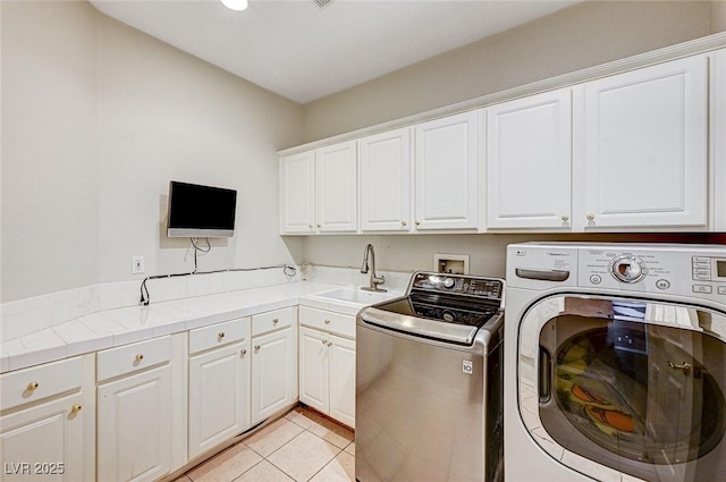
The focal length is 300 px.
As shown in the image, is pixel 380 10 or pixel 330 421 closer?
pixel 380 10

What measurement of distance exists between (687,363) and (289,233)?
8.72 feet

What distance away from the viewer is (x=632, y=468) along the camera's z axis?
1.06m

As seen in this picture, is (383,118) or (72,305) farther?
(383,118)

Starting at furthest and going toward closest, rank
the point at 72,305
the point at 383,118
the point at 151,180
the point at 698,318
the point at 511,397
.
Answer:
1. the point at 383,118
2. the point at 151,180
3. the point at 72,305
4. the point at 511,397
5. the point at 698,318

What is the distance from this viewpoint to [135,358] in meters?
1.49

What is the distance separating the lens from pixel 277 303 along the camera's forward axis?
85.2 inches

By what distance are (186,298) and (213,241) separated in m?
0.48

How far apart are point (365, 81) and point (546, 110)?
1656 millimetres

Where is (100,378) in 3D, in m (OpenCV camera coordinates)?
(-1.20, 0.63, 1.39)

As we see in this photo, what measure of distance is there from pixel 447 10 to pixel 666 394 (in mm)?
2188

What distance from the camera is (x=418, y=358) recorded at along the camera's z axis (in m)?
1.45

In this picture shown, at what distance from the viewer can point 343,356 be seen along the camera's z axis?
2.04 m

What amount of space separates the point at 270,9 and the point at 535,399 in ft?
8.17

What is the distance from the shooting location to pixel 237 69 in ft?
8.27

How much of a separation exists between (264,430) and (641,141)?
2.76m

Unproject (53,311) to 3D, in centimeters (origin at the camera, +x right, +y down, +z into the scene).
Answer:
(-158, 36, 155)

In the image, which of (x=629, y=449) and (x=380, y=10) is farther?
(x=380, y=10)

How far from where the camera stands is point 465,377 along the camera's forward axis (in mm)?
1320

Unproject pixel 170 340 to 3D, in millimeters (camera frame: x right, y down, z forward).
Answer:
(-1031, 535, 1630)

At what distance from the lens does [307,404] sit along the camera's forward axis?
2.26 meters

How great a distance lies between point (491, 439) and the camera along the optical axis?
53.7 inches

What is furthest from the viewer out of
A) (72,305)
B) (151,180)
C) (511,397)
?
(151,180)
